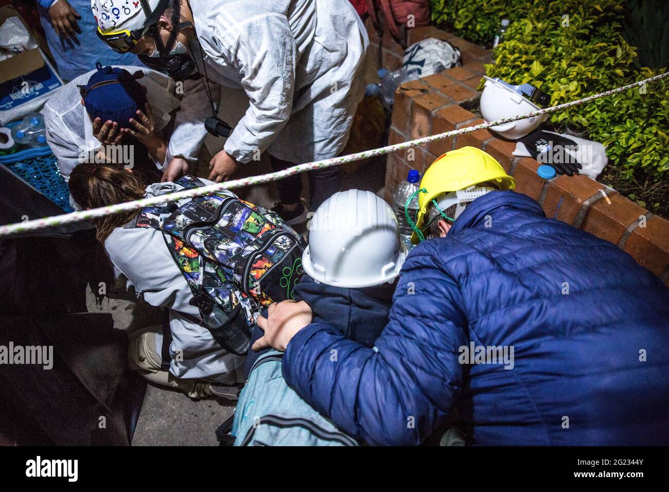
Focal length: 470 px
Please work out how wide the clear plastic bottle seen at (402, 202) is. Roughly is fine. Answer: Best guess: 10 centimeters.
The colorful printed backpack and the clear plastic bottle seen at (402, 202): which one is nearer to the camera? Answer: The nearer one is the colorful printed backpack.
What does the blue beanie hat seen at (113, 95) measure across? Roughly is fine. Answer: Best guess: 18 centimeters.
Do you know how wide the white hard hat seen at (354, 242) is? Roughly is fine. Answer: Around 23 centimeters across.
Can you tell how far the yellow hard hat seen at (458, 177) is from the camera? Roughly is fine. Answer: About 113 centimeters.
